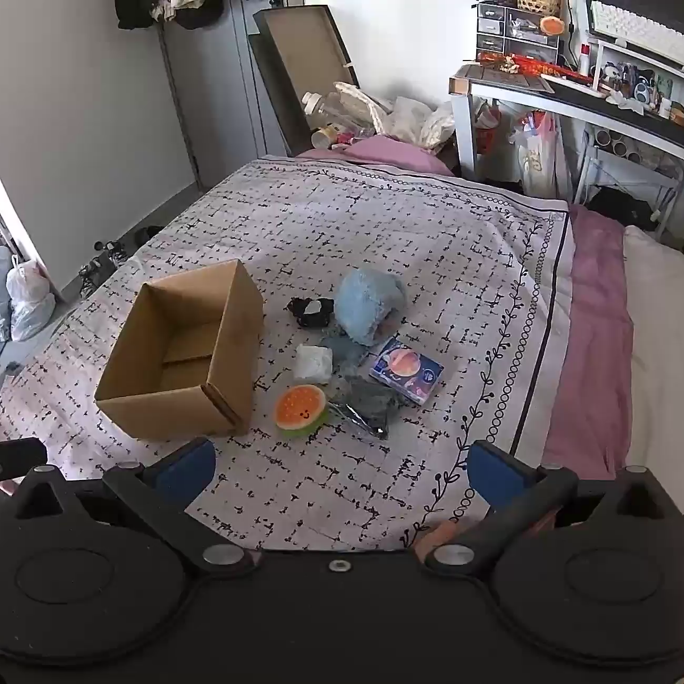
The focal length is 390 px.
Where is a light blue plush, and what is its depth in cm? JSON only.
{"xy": [368, 305], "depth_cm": 42.6}
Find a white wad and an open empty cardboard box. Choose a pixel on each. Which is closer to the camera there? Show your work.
White wad: pixel (313, 363), depth: about 42.3 cm
Open empty cardboard box: pixel (187, 363), depth: about 49.2 cm
Depths: 42.3 < 49.2
Answer: white wad
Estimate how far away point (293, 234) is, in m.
0.66
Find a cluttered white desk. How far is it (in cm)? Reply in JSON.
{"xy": [592, 100], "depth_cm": 57.0}
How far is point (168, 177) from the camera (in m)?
1.64
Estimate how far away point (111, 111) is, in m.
1.22
